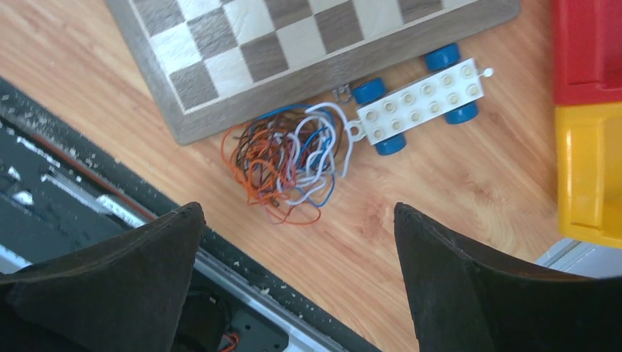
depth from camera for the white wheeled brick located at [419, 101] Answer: 10 inches
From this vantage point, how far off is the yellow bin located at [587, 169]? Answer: 10 inches
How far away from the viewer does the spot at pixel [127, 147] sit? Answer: 12 inches
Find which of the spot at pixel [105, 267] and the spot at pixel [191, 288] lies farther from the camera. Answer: The spot at pixel [191, 288]
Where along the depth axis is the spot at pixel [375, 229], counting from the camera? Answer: 12 inches
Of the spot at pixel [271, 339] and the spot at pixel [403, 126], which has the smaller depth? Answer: The spot at pixel [403, 126]
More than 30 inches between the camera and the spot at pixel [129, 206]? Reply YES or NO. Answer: NO
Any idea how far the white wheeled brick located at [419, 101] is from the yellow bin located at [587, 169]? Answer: 6 inches
